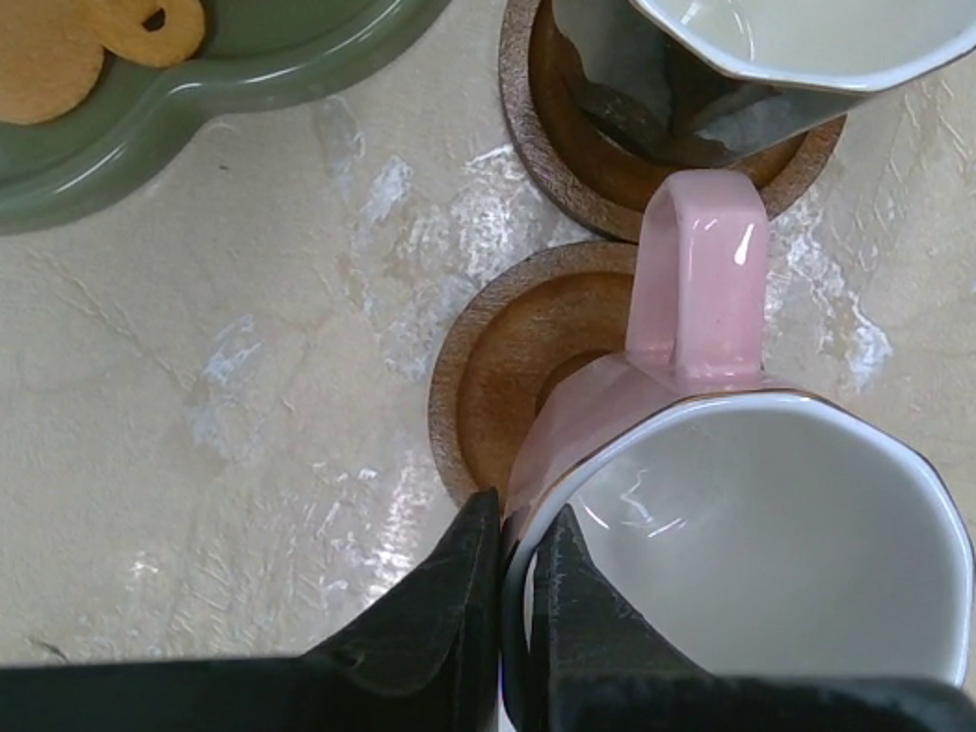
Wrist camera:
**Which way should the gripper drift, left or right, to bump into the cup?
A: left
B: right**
B

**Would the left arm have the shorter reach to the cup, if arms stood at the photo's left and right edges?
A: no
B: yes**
A

